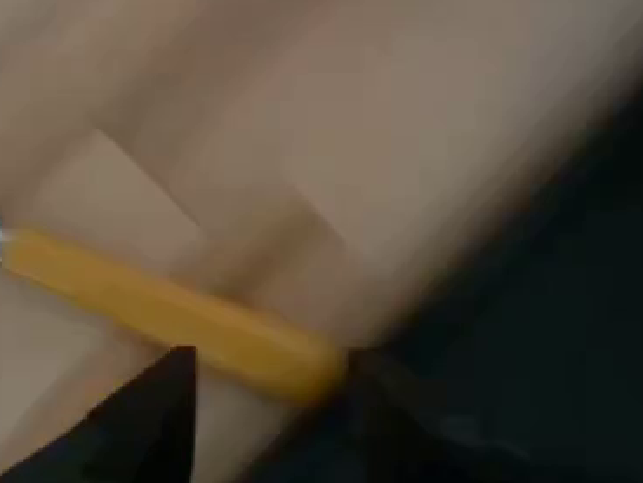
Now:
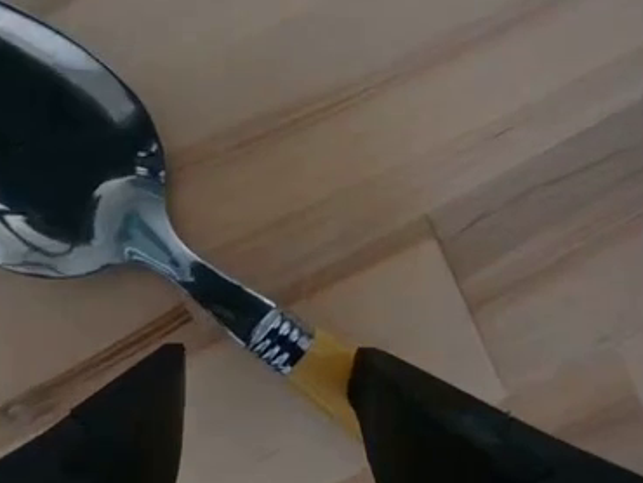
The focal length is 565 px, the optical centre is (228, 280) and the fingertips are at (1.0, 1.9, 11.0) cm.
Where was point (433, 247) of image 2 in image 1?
[100, 133]
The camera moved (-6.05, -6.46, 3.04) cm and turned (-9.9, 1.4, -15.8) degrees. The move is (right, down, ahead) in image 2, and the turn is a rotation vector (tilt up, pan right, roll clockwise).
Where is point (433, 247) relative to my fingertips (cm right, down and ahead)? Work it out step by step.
Same point in image 1: (100, 133)
Lens distortion: small
With the camera's turn undone = (100, 133) rotated by (9.9, -1.4, 15.8) degrees = (139, -12)
Disparity in x = 139 − 433 = -294 px
Pixels from centre = 139 − 228 = -89 px
Depth = (focal length × move right − pixels from centre × move ahead) ÷ disparity = (565 × (-6.05) − (-89) × 3.04) ÷ (-294) = (-3418.25 − (-270.56)) ÷ (-294) = -3147.69 ÷ (-294) = 10.7 cm
Right of the camera = (x − centre x) × depth ÷ focal length = (433 − 228) × 10.7 ÷ 565 = 3.9 cm
Down from the camera = (y − centre y) × depth ÷ focal length = (247 − 280) × 10.7 ÷ 565 = -0.6 cm
From the fingertips = (right, down, depth) − fingertips = (3.9, -0.6, 10.7) − (1.0, 1.9, 11.0) = (2.9, -2.5, -0.3) cm
Would the fingertips close on that exact spot? no
